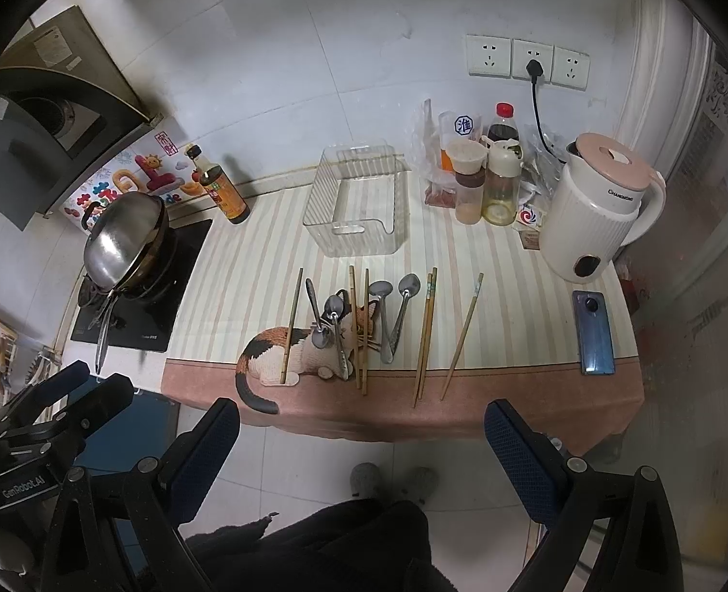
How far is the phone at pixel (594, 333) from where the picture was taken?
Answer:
39.3 cm
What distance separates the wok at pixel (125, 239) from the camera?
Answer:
51.7 cm
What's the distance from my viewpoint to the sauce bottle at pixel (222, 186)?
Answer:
60.7 cm
